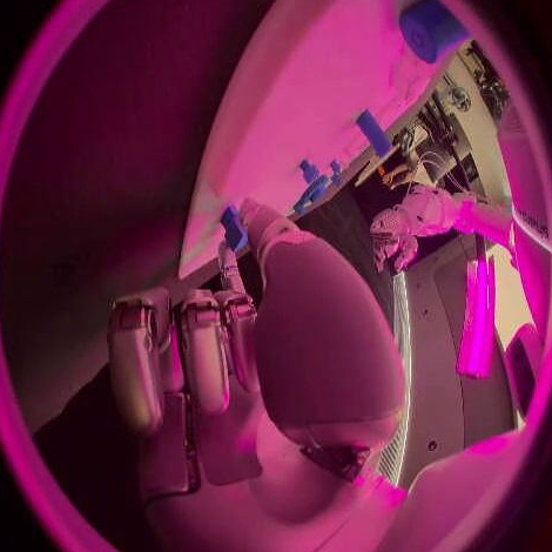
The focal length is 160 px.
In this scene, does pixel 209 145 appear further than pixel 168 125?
Yes

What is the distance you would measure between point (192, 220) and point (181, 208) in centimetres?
1.1

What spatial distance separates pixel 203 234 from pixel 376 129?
0.170 meters

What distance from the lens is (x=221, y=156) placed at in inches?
2.53

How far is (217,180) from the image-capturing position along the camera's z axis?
7.2cm

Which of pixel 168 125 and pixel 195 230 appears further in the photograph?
pixel 195 230

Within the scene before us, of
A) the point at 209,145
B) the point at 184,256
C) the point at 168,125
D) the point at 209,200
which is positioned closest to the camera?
the point at 168,125

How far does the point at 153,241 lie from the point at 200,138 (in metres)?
0.065

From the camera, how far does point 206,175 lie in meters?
0.074

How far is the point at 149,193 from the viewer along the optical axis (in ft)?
0.195

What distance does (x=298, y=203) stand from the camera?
0.283 m

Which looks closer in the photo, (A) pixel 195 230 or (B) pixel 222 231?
(A) pixel 195 230

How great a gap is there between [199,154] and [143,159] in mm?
29

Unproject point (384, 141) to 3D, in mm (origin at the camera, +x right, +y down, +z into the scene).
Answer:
(96, -94, 101)

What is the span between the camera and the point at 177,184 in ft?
0.234

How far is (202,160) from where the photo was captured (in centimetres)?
6.9

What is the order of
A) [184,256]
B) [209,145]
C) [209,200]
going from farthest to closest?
1. [184,256]
2. [209,200]
3. [209,145]

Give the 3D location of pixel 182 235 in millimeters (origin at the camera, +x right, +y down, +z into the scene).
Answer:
(-75, -26, 112)

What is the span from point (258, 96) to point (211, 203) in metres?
0.070

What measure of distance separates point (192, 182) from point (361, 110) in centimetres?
14.0

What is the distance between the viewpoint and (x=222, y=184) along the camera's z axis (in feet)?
0.235

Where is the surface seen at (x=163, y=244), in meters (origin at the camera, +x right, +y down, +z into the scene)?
(-0.085, -0.019, 0.101)

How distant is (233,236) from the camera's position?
123 millimetres
